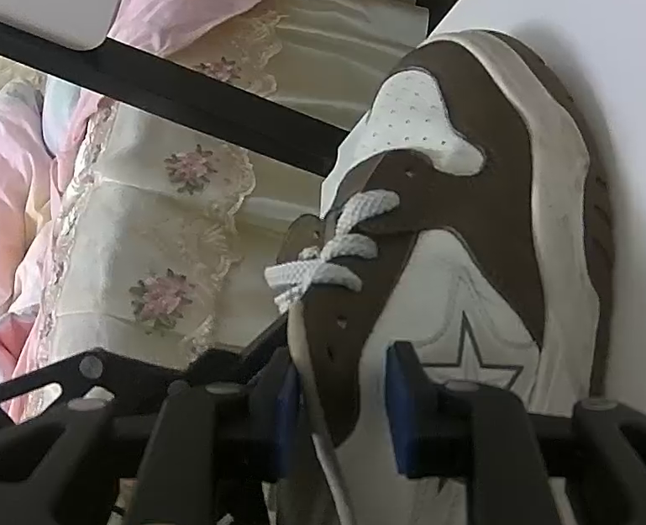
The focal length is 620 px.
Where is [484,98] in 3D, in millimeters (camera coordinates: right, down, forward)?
(59, -59, 218)

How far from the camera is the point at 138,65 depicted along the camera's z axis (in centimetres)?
40.9

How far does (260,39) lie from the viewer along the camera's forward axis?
76.5cm

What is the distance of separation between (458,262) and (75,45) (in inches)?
12.68

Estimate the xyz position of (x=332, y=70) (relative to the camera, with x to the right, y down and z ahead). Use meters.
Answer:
(0.011, -0.245, 0.777)

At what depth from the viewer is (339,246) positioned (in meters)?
0.190

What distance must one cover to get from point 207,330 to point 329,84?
1.221ft

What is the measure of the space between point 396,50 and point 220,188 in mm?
379

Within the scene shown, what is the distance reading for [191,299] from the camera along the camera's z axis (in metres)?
0.554

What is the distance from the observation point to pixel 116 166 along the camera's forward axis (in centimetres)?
61.3

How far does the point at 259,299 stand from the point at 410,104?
36.3 centimetres

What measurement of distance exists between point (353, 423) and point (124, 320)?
416 mm

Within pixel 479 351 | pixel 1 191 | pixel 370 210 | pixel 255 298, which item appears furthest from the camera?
pixel 1 191

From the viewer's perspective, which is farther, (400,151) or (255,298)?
(255,298)

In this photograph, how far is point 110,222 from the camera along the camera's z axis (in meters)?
0.576

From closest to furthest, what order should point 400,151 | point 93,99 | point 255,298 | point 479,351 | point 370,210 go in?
point 479,351
point 370,210
point 400,151
point 255,298
point 93,99

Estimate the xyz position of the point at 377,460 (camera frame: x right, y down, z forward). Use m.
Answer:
(0.013, 0.048, 0.146)

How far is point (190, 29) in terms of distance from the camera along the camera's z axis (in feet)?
2.371

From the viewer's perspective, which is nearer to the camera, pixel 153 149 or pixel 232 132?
pixel 232 132

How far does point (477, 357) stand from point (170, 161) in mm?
504

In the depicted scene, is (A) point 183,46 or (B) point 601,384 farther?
(A) point 183,46

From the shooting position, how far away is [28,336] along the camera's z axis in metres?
0.816

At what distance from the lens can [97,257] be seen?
55.7 cm
